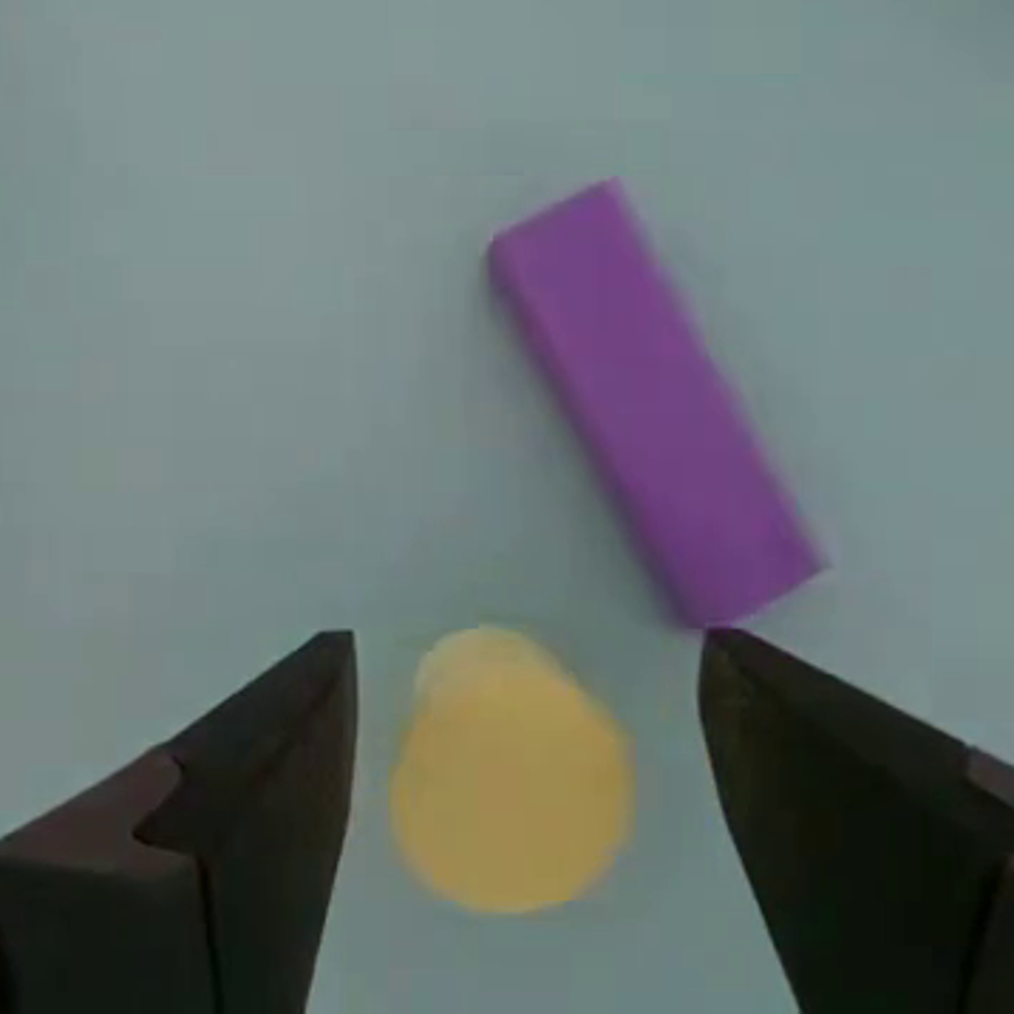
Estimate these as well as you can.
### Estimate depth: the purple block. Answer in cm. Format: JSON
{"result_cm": 15.0}

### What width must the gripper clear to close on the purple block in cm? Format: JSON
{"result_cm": 2.5}

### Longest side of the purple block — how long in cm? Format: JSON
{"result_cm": 7.4}

